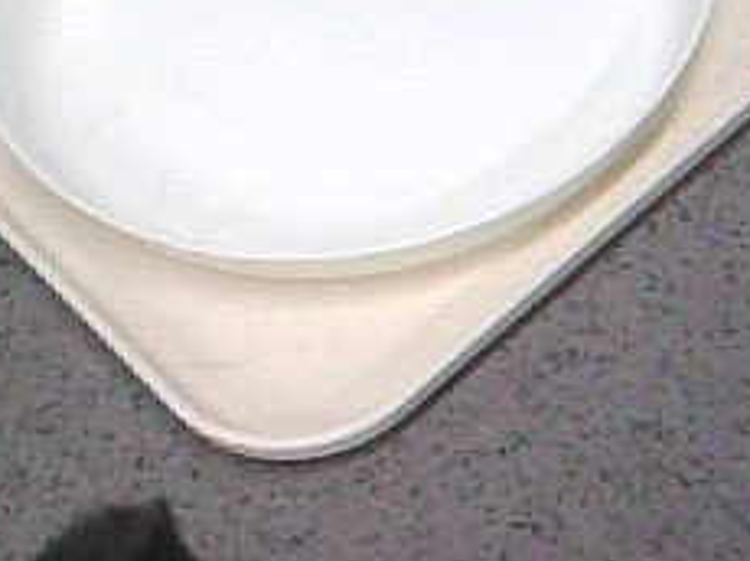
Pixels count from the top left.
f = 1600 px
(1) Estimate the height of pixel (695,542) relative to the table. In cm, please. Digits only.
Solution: 0.0
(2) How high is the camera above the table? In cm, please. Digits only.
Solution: 29.2
